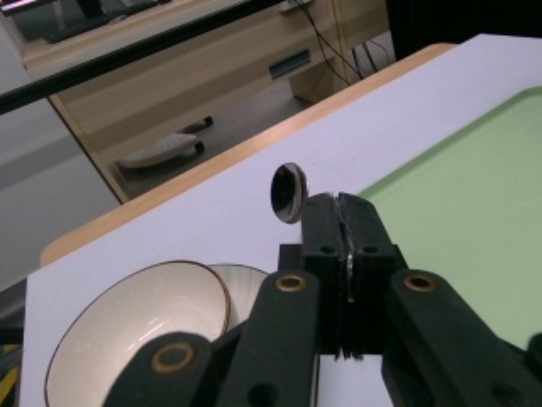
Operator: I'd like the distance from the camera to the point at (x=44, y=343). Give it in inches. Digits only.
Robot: 13.7
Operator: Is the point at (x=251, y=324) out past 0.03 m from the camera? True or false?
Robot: true
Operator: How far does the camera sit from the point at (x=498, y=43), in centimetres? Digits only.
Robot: 58.1
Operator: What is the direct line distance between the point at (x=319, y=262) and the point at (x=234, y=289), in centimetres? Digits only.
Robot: 23.7
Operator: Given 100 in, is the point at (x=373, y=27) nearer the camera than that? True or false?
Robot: true
